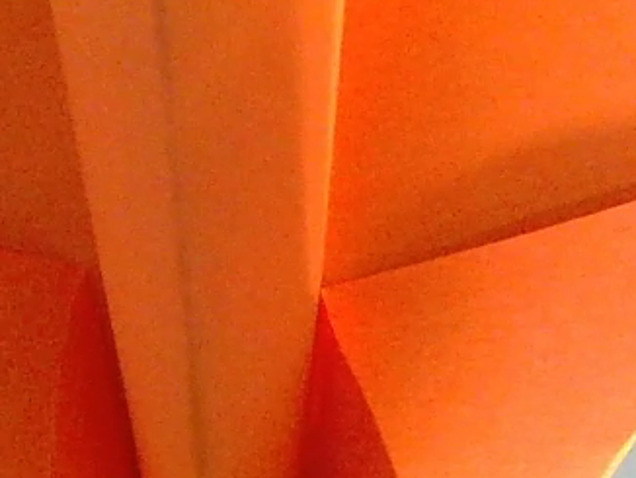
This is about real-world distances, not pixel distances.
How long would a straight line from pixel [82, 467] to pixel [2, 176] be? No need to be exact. 0.03 metres.
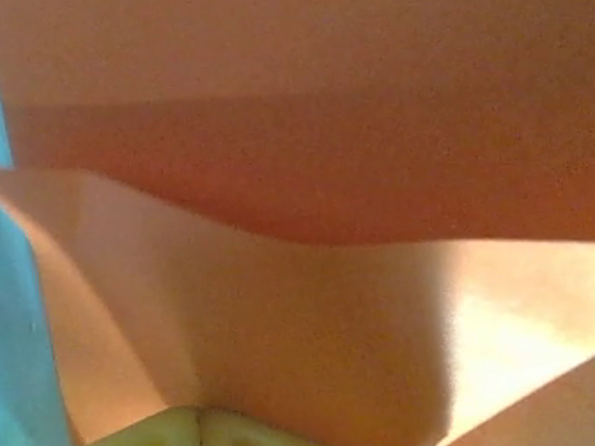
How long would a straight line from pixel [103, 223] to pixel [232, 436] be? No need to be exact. 0.03 metres.
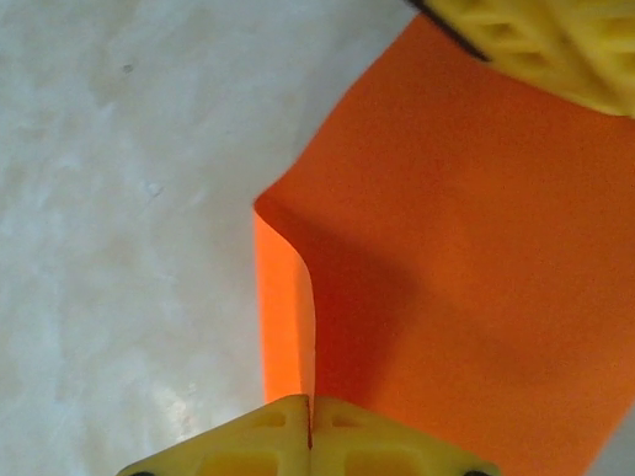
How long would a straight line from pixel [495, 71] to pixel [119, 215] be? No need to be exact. 0.12 metres.
